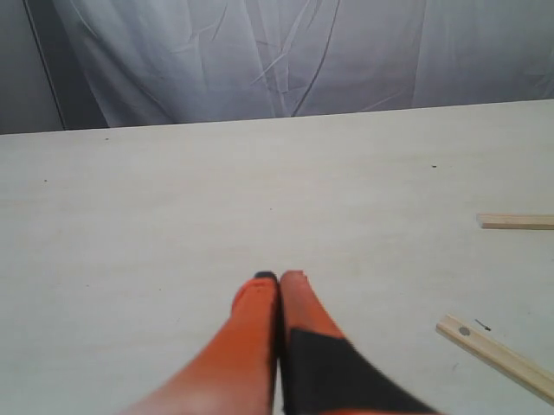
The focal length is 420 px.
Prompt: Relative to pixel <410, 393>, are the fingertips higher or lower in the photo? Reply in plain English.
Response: The fingertips are higher in the photo.

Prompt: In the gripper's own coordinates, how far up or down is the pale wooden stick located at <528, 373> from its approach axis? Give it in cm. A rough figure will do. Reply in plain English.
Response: The up/down offset of the pale wooden stick located at <528, 373> from the tool axis, in the tool frame, is 15 cm down.

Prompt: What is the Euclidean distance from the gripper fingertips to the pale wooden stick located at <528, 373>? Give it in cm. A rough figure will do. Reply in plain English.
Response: The separation between the fingertips and the pale wooden stick located at <528, 373> measures 26 cm.

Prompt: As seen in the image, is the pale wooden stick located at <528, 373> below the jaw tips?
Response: Yes.

